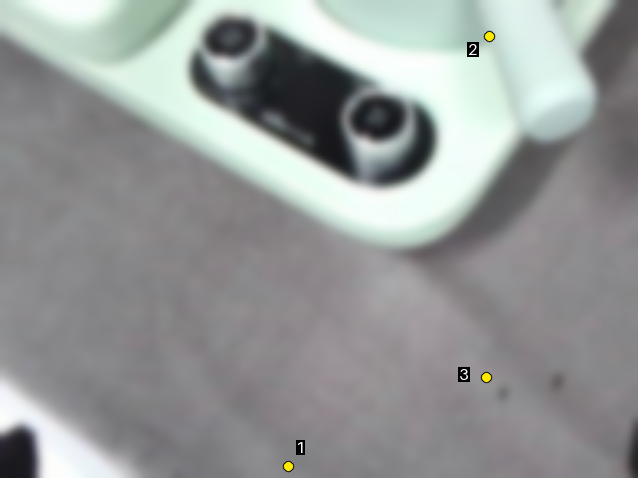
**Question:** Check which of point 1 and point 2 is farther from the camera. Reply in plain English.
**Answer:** Of point 1 and point 2, the one sitting further away is point 1.

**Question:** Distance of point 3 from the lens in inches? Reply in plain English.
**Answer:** The distance between the camera and point 3 comes out to 14.8 in.

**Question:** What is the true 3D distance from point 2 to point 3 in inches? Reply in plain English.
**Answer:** The vector from point 2 to point 3 has a length of 6.2 in.

